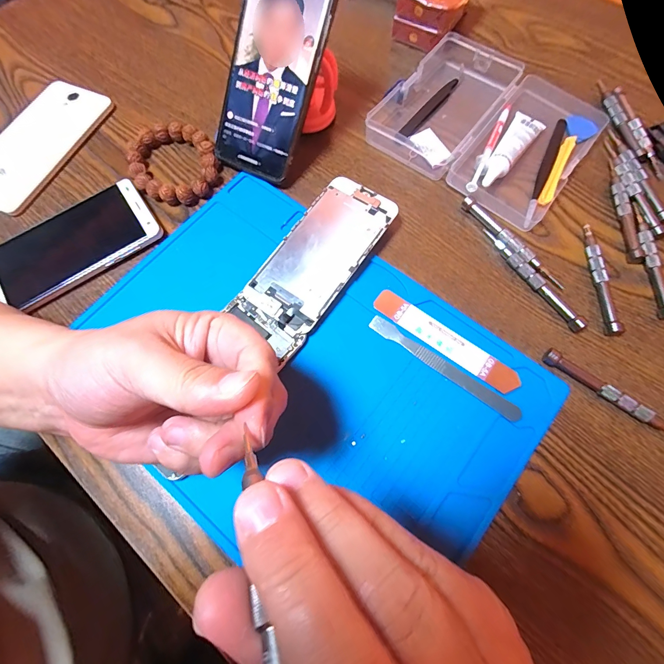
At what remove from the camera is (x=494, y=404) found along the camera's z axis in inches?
9.56

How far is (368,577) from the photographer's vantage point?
0.299ft

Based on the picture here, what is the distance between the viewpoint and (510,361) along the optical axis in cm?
25.4

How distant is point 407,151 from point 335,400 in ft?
0.785

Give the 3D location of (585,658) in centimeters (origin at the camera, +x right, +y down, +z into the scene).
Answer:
(14.7, 18.9, 20.0)

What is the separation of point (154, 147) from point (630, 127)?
1.472 ft

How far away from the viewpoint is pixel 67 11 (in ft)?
1.349

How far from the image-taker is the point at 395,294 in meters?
0.273

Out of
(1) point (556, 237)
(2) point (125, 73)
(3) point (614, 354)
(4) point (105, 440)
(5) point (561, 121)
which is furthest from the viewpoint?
(2) point (125, 73)

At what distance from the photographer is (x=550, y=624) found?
0.207m

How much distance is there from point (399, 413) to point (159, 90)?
40.2 cm

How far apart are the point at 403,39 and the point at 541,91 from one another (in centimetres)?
15.6

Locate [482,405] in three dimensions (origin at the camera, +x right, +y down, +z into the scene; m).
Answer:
(0.105, 0.052, 0.243)

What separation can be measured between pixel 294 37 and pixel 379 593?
35.4 centimetres

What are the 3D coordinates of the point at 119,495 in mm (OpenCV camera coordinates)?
(-144, 110, 234)

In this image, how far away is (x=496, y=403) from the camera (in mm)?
243

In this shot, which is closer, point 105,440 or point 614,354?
point 105,440

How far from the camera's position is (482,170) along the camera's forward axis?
29.7 cm

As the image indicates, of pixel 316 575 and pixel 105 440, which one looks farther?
pixel 105 440

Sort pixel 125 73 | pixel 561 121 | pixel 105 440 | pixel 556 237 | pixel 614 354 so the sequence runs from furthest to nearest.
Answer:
1. pixel 125 73
2. pixel 561 121
3. pixel 556 237
4. pixel 614 354
5. pixel 105 440

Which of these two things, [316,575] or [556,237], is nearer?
[316,575]

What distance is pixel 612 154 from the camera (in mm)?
312

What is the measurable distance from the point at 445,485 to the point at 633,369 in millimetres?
166
